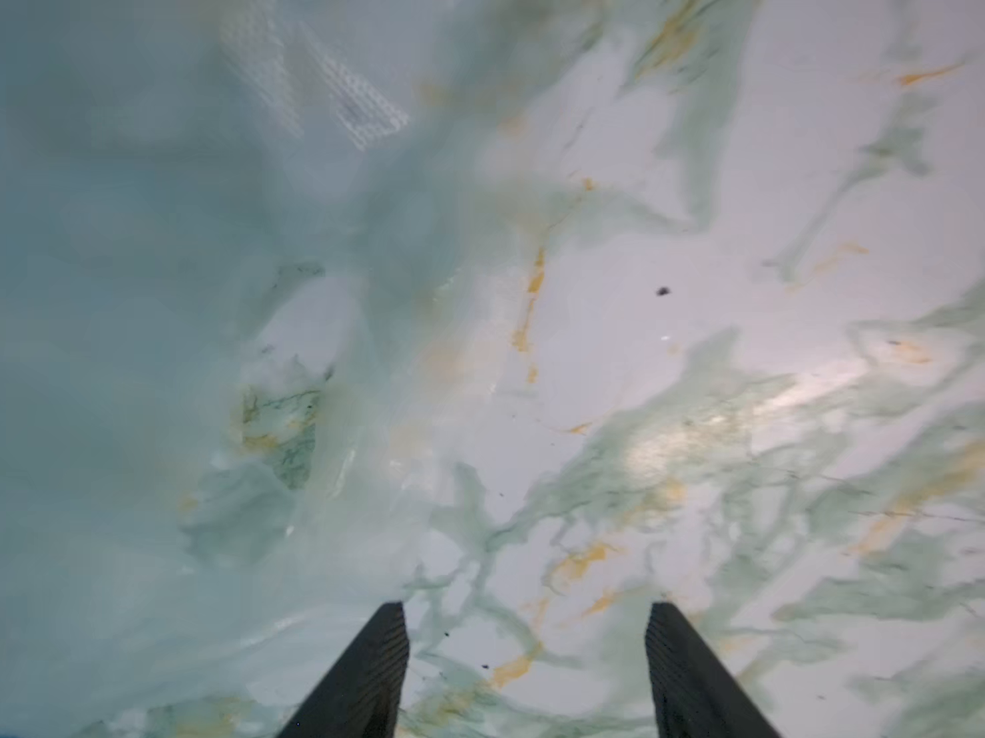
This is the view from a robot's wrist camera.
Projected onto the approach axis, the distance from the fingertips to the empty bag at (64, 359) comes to 0.070m.
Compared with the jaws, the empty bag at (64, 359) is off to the left.
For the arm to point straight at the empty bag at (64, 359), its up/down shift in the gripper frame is 0.027m up.
